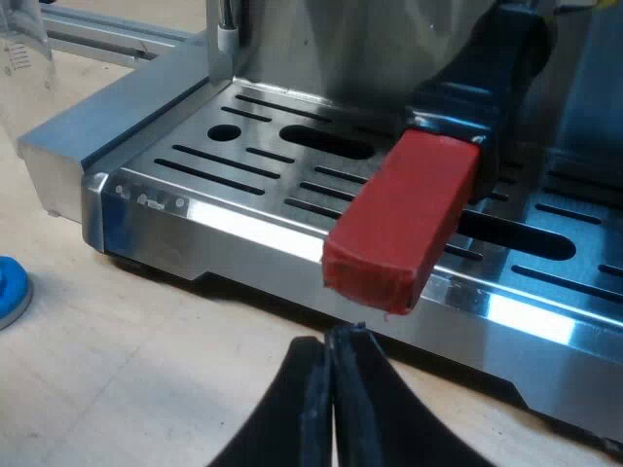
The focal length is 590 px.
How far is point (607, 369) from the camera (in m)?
0.224
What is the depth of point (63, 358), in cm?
28.9
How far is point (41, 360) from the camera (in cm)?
28.8
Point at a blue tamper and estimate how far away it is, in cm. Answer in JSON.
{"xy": [10, 292], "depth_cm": 30.4}
